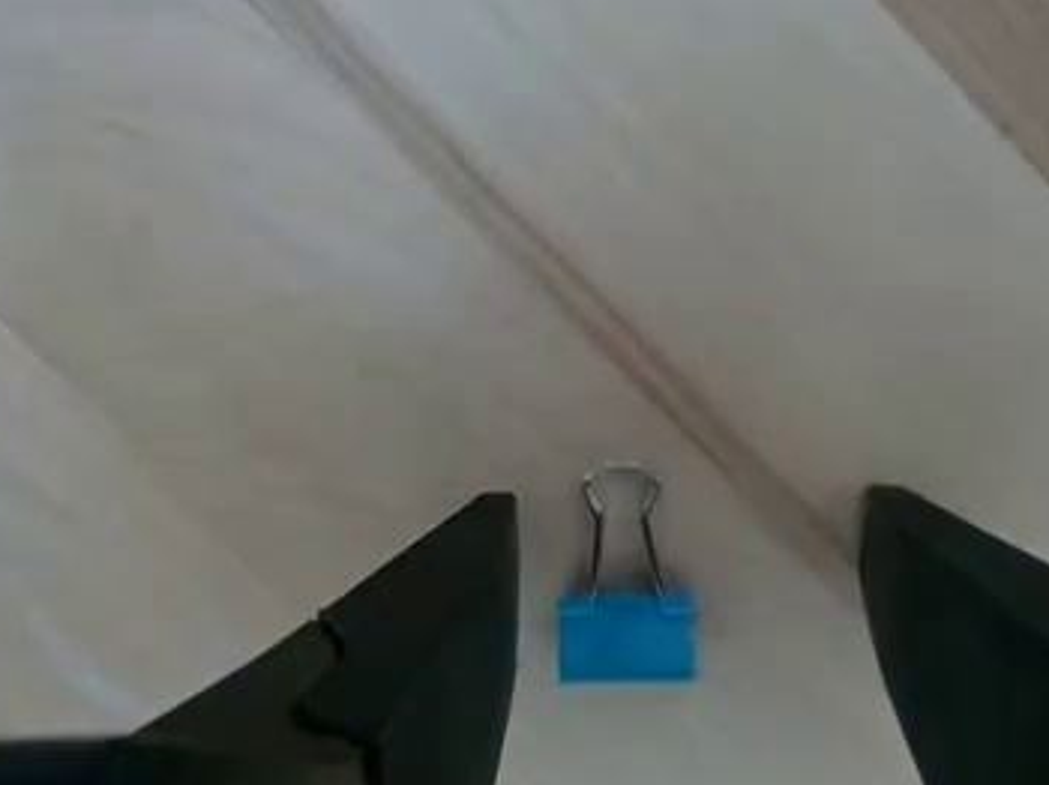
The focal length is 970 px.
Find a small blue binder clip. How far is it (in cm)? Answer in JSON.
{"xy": [627, 630], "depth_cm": 10.6}
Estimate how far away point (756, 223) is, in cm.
10.3
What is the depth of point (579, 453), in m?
0.108
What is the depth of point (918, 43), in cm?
9.9
